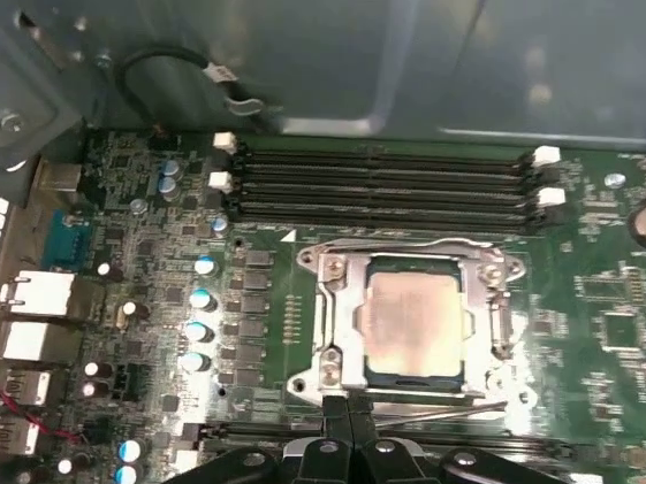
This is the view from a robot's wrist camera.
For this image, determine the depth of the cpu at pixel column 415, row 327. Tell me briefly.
Estimated at 19 centimetres.

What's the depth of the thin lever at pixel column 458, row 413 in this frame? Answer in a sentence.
The thin lever at pixel column 458, row 413 sits about 19 centimetres away.

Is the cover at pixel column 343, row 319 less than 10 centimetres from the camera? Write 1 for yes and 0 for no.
0

